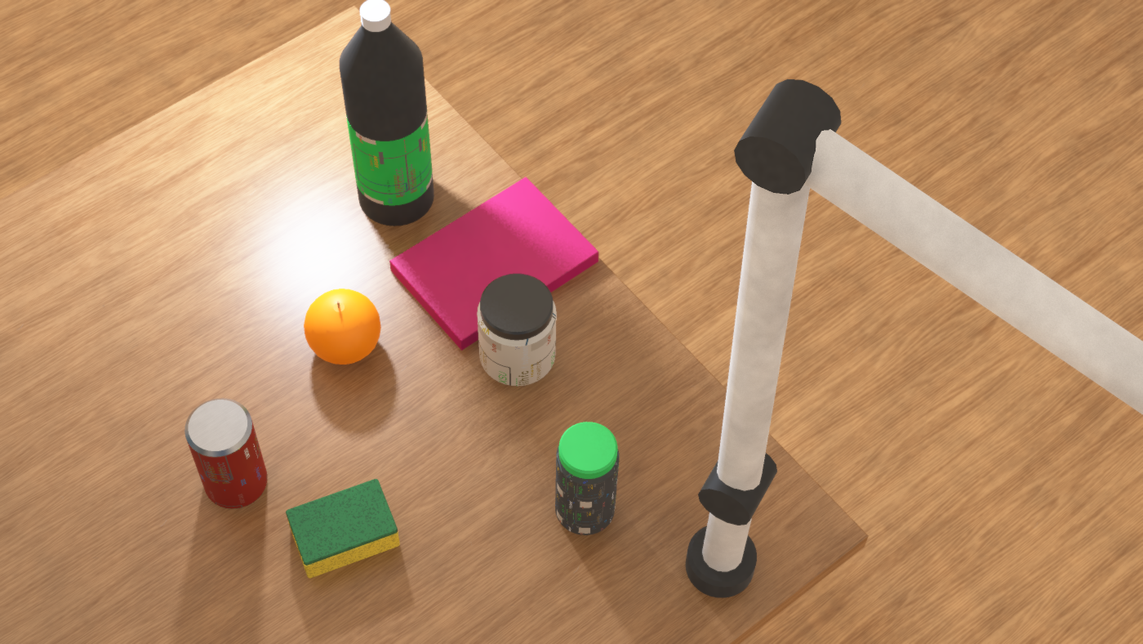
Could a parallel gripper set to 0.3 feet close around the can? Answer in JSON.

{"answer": true}

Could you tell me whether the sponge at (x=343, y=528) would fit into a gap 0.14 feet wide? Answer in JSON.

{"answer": false}

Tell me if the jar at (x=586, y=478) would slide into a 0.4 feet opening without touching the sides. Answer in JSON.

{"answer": true}

